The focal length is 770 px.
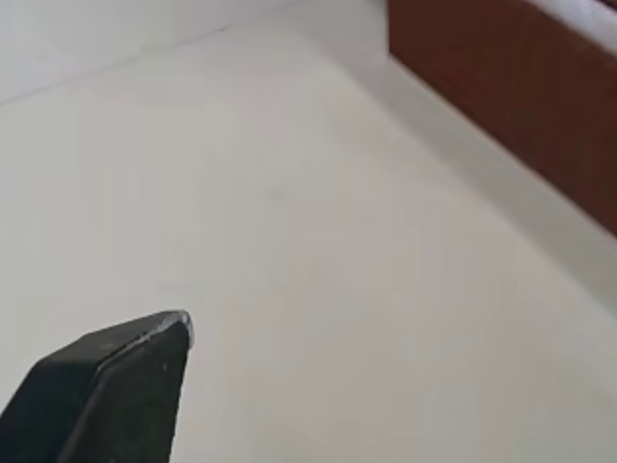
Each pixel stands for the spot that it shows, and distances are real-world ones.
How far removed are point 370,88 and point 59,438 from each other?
0.216 metres

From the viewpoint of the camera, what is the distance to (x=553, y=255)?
207mm

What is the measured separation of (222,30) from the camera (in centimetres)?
30.0

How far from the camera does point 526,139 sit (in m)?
0.227

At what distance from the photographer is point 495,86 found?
22.9 cm

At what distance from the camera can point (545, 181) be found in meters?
0.226

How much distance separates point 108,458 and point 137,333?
0.66 inches

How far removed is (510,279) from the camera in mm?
202

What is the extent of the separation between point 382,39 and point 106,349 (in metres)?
0.227

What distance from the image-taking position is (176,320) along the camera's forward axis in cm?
9.6

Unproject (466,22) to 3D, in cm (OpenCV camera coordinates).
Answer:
(4.7, -6.3, 23.0)

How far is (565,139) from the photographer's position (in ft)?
0.689

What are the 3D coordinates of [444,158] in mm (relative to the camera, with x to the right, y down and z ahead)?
(43, -23, 239)

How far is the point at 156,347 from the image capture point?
88mm

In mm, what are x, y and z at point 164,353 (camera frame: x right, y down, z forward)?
(-17, 14, 91)
